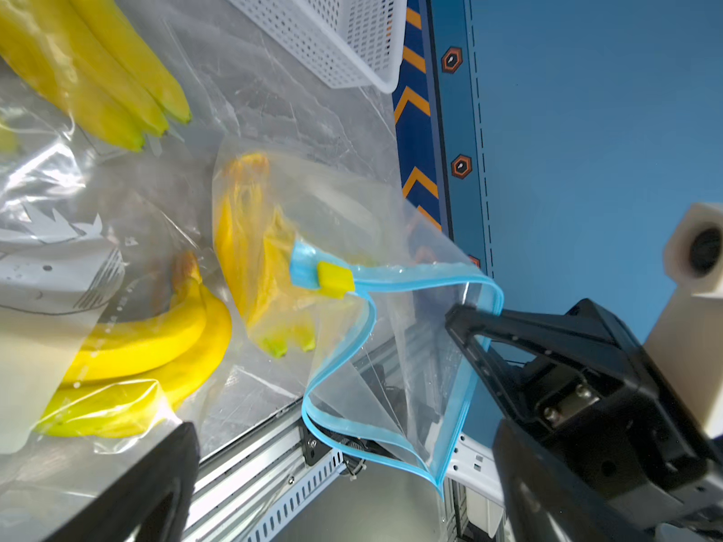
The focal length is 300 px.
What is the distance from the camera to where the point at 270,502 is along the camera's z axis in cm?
40.1

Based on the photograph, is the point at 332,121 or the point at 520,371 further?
the point at 332,121

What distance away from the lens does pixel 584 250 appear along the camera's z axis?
0.54m

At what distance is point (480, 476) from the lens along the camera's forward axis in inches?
14.87

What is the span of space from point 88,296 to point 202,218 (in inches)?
5.66

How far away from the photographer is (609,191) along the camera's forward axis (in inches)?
19.83

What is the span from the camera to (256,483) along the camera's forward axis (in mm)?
389

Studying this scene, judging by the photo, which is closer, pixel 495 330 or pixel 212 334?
pixel 495 330

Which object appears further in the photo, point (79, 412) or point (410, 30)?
point (410, 30)

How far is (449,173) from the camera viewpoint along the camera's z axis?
2.164 ft

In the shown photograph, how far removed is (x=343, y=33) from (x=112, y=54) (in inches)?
14.67

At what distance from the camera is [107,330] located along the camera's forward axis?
0.666ft

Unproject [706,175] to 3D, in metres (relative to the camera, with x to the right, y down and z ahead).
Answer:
(0.472, -0.123, 0.437)

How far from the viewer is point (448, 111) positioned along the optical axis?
0.64 meters

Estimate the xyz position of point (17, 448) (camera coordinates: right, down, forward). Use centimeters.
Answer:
(-19.8, 9.6, 16.7)

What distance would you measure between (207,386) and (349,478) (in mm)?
313

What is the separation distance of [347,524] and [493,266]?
0.52 metres
